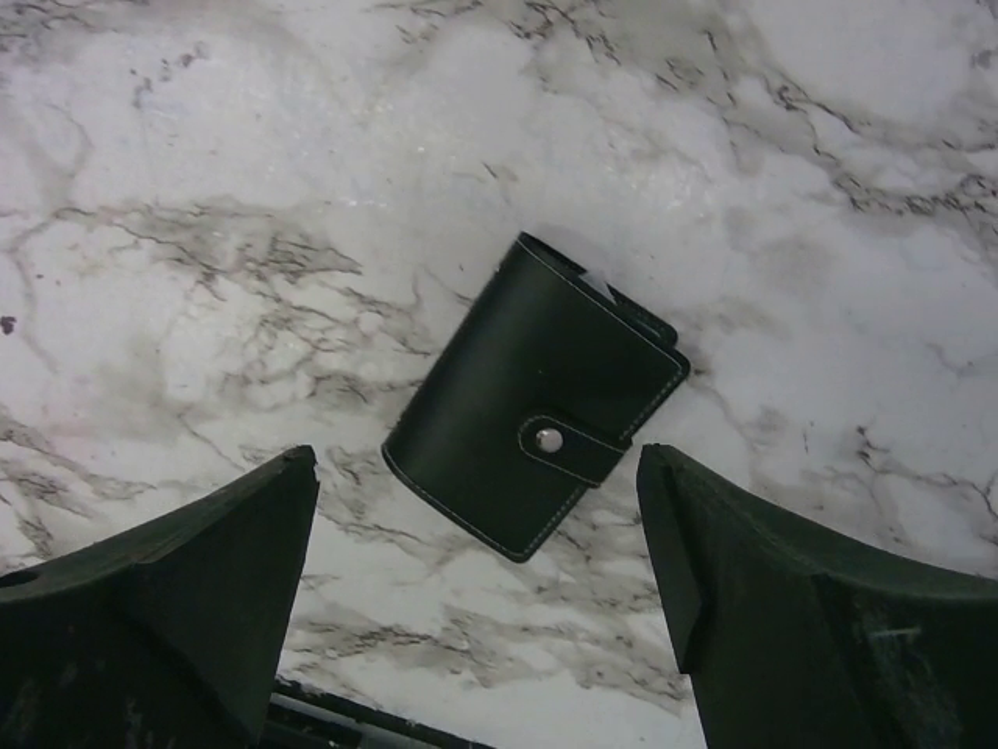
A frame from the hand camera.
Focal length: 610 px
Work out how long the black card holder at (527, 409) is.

About 0.109 m.

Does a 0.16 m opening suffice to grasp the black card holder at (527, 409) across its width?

Yep.

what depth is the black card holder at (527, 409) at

About 0.225 m.

